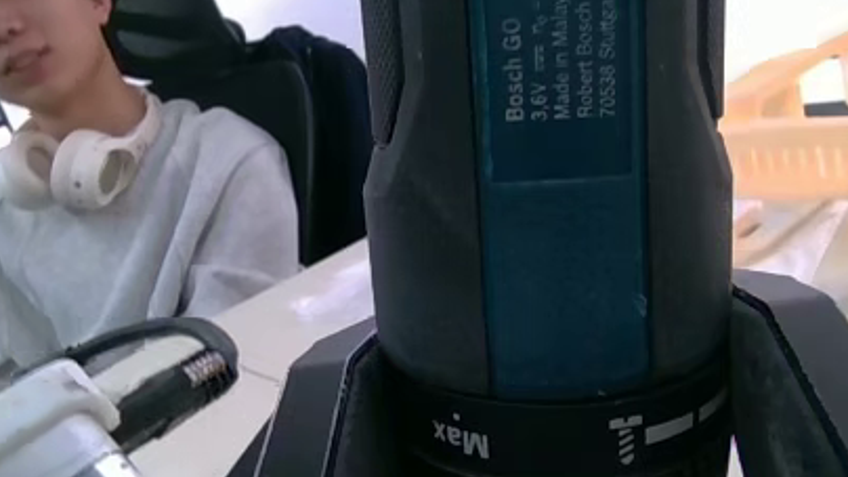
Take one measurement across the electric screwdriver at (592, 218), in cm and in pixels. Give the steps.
Actual size ≈ 3.4 cm
Endpoints: (369, 223), (730, 215)
Size in pixels = √((730 - 369)² + (223 - 215)²) = 361 px
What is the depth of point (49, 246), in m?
0.892
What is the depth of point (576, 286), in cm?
7.4
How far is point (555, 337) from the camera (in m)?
0.075
